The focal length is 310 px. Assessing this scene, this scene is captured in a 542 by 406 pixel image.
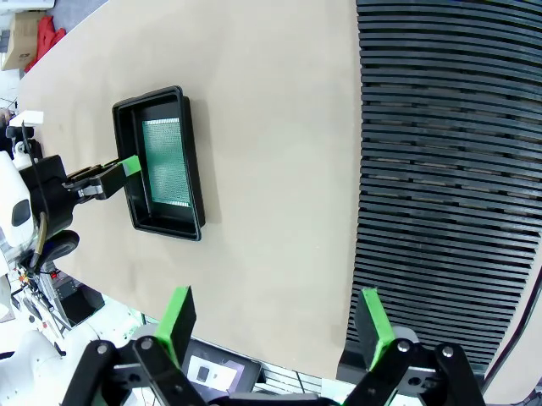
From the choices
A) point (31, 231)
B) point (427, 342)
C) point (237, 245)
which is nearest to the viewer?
point (31, 231)

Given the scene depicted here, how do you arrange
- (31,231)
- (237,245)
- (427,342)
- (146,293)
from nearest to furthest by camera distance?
(31,231) → (427,342) → (237,245) → (146,293)

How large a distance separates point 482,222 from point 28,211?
16.25 inches

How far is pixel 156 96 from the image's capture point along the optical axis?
1.082 ft

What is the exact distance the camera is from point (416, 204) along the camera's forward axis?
0.797 ft

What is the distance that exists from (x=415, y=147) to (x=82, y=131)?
547mm

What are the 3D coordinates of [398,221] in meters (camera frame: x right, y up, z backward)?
(0.115, -0.008, -0.256)

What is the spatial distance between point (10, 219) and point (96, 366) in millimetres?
226

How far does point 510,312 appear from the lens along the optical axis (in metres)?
0.221

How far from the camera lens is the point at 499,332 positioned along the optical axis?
232 millimetres

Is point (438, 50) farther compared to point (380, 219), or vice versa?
point (380, 219)

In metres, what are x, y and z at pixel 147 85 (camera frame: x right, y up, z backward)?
(-0.169, 0.174, -0.370)

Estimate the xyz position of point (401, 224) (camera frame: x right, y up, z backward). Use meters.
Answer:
(0.118, -0.011, -0.255)

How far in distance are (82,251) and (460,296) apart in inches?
29.58

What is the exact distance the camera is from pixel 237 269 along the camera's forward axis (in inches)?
15.71

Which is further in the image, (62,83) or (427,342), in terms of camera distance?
(62,83)

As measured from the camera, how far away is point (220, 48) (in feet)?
0.994

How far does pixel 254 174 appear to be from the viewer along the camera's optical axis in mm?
338

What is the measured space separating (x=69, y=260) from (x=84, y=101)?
482mm

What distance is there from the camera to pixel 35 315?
1.789 meters

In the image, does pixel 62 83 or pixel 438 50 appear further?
pixel 62 83

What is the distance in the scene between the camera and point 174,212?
1.381 ft

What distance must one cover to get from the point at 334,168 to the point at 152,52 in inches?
11.20
